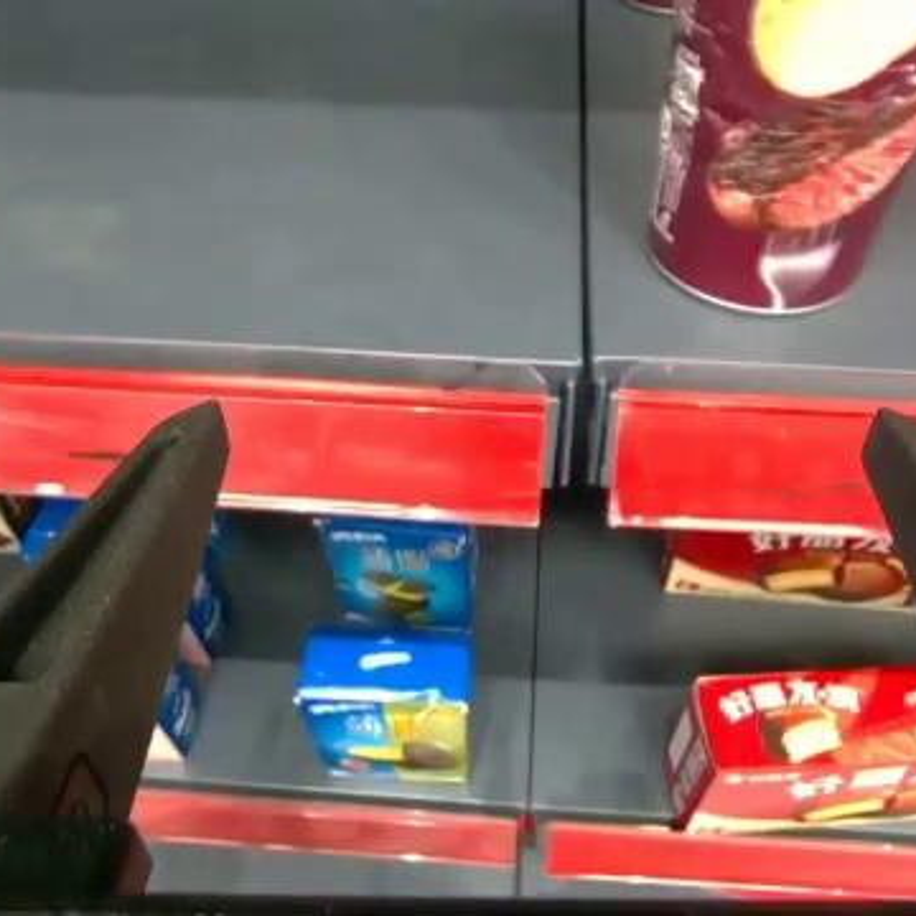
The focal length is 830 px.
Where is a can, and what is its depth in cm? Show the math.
Location: (810, 77)
Opposite edges: (660, 137), (908, 160)
Span in pixels = √((908 - 660)² + (160 - 137)²) = 249 px
Real span ≈ 6.3 cm
Depth = focal length · real span / span in pixels = 830 · 6.3 / 249 = 21.0 cm
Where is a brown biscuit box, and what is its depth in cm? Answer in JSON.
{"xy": [805, 749], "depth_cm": 42.7}
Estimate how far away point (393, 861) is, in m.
0.542
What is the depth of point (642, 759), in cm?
51.0
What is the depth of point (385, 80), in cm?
32.4
